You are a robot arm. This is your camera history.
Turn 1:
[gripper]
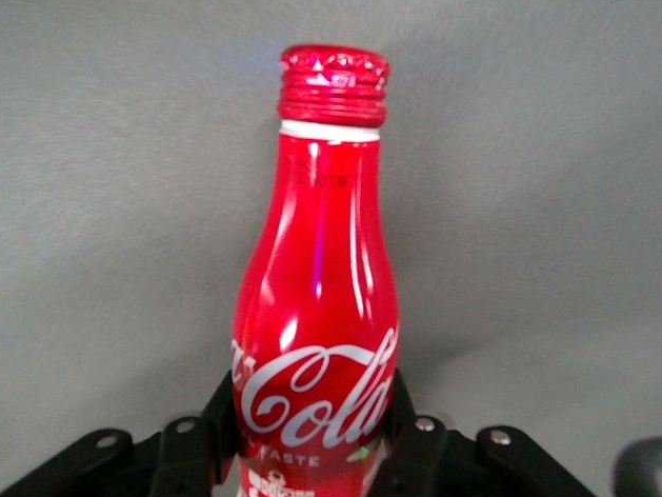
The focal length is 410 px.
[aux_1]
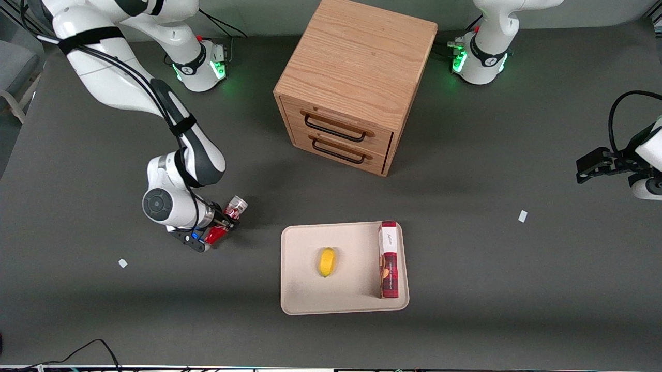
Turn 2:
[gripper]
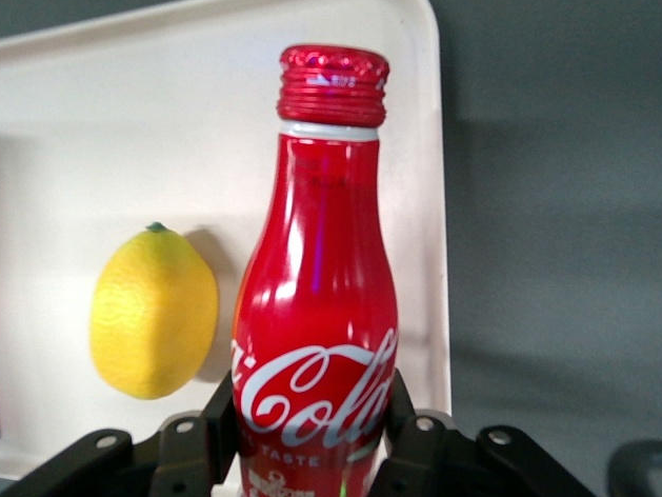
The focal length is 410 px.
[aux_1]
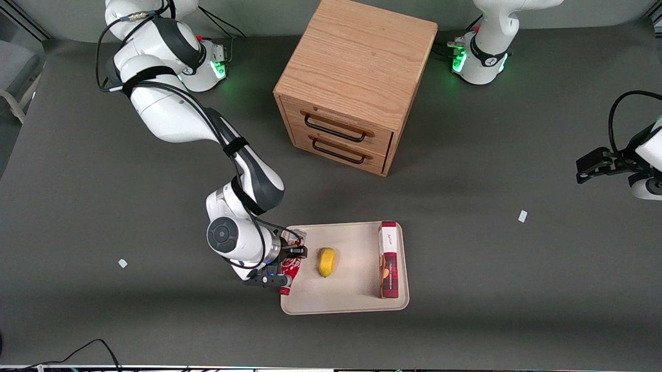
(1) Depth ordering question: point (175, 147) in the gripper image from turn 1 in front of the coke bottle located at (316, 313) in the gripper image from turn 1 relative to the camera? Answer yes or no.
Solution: No.
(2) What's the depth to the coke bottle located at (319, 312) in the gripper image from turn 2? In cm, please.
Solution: 10.0 cm.
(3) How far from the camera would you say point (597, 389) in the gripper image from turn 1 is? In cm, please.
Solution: 17.7 cm.
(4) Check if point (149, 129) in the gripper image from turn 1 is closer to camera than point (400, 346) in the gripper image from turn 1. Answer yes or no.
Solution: Yes.
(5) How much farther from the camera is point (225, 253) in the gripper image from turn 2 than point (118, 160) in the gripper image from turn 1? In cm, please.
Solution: 6.5 cm.
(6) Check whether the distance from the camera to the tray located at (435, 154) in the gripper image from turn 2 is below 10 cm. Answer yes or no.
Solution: No.
